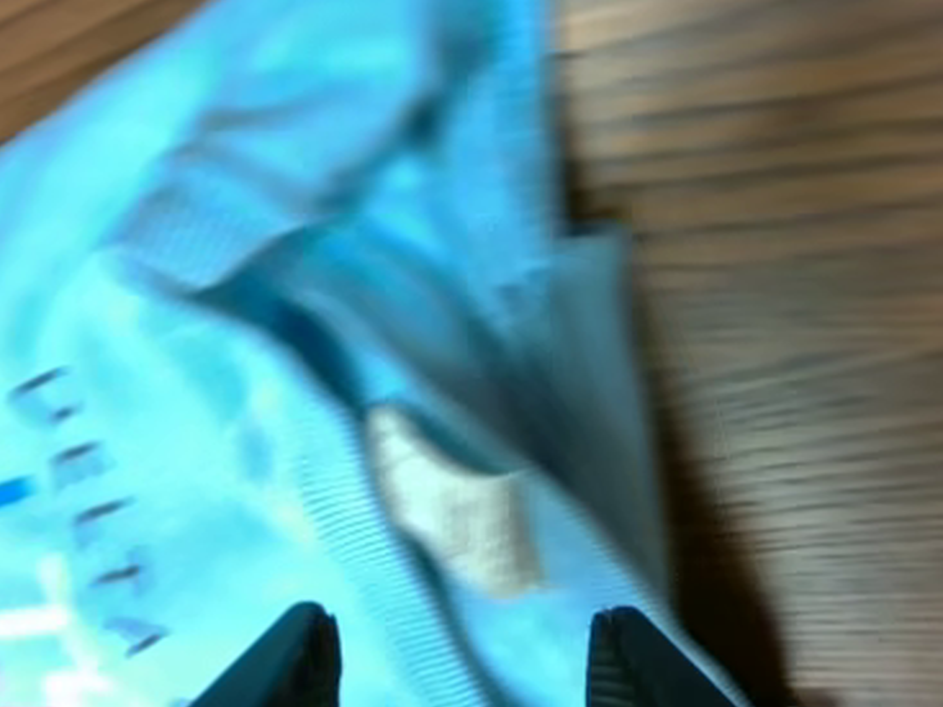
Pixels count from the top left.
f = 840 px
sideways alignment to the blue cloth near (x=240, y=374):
left by 0.046 m
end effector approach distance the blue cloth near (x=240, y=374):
0.082 m
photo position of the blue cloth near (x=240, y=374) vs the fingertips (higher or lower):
higher
